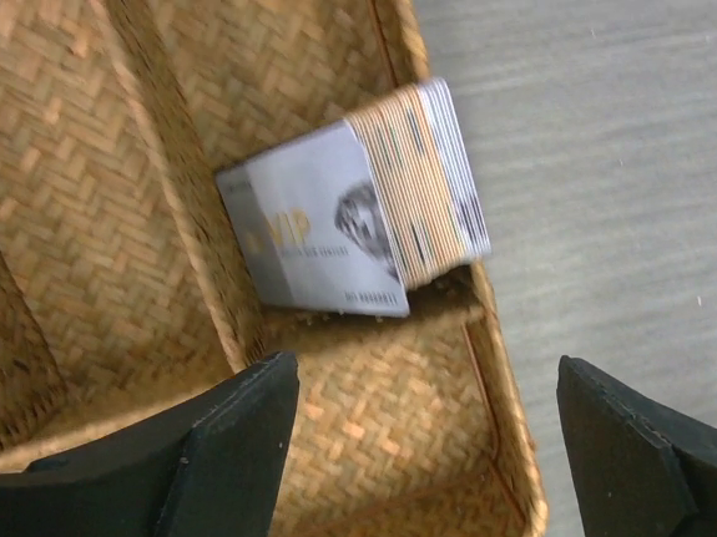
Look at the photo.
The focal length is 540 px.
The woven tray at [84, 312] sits 215mm from the camera.
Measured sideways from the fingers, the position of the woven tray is 138mm to the left.
